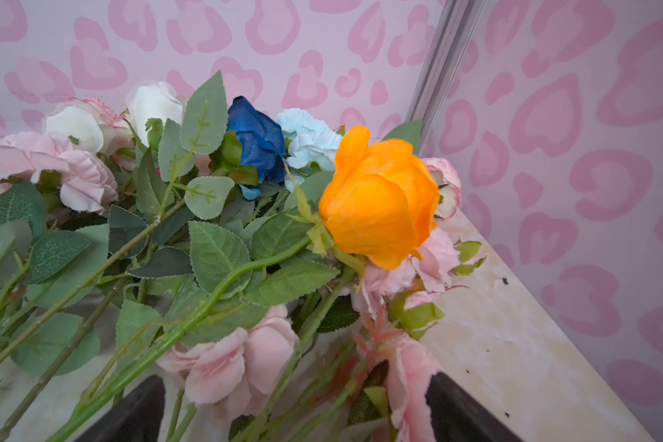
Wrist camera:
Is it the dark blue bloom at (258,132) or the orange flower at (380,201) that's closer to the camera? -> the orange flower
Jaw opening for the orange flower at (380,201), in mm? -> 51 millimeters
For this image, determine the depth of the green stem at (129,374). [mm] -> 134 millimeters
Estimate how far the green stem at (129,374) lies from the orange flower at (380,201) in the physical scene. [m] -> 0.147 meters
